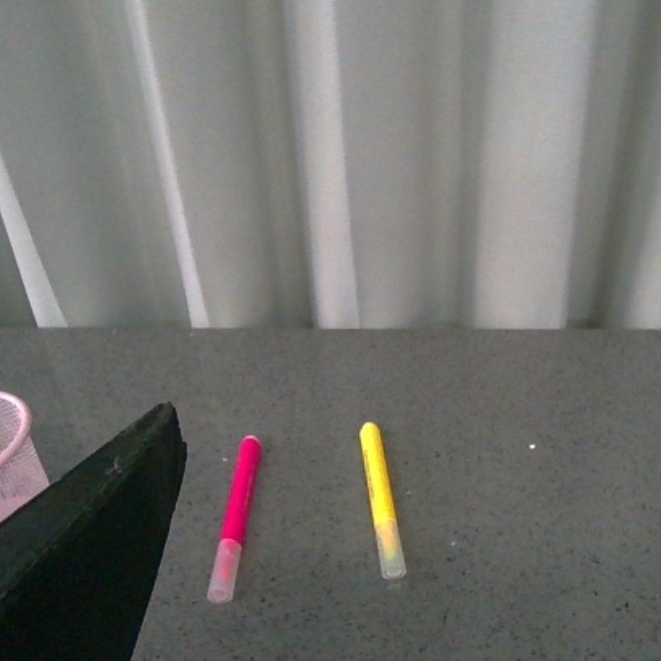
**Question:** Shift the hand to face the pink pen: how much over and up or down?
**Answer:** left 11 cm, down 28 cm

